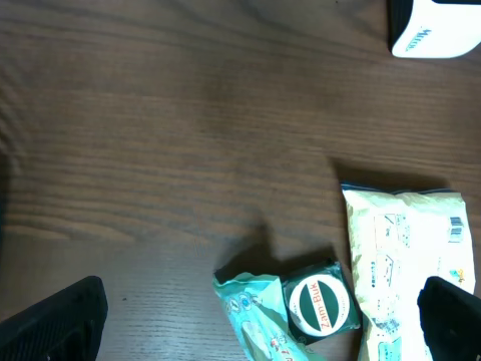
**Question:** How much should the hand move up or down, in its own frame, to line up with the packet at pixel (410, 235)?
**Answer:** Down: 9.0 cm.

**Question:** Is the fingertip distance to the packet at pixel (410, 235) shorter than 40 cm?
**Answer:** Yes.

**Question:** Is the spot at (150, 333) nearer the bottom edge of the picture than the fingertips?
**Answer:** Yes.

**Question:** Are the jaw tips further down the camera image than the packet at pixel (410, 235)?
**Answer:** Yes.

